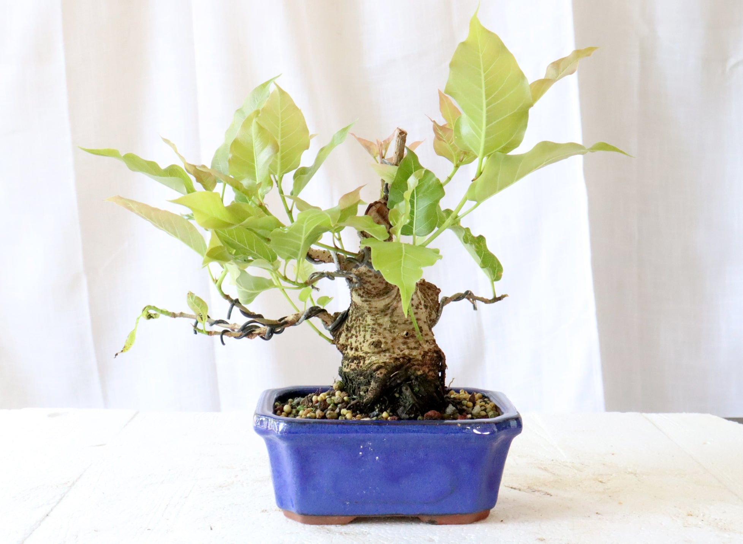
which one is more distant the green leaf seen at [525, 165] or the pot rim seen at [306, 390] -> My answer is the pot rim.
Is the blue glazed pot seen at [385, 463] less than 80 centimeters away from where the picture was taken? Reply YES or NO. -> YES
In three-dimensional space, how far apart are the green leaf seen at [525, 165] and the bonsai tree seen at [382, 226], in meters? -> 0.085 meters or so.
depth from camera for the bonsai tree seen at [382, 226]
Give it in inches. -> 24.1 inches or so.
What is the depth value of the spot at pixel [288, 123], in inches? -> It's roughly 24.2 inches from the lens.
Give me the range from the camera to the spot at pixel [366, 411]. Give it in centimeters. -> That's 67.3 centimeters.
